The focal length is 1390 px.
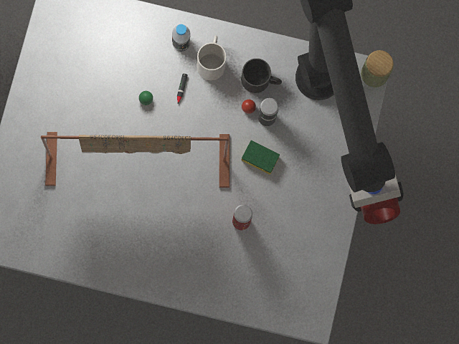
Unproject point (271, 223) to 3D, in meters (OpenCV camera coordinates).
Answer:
(0.122, 0.150, 4.055)

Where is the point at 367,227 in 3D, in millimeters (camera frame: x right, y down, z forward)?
(471, 190, 4738)

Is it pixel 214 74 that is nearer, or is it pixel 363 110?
pixel 363 110

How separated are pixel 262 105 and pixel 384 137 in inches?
36.64

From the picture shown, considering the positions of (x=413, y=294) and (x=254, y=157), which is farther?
(x=413, y=294)

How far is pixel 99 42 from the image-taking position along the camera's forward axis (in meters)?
4.15

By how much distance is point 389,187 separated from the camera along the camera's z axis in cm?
381.7

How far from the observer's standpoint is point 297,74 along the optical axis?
411.5 centimetres

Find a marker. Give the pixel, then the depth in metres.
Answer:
(181, 87), 4.114 metres

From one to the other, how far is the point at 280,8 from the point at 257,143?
958 mm

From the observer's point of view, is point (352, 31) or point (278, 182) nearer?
point (278, 182)

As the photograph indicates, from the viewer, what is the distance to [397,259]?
185.80 inches

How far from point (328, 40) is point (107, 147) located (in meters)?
0.70

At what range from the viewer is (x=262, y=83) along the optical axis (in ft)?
13.57

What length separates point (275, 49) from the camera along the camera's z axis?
163.96 inches

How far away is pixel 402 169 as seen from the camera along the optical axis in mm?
4785

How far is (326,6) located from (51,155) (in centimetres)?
94.5

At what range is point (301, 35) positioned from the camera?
4.87 metres

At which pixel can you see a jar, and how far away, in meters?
(377, 69), 4.034 meters
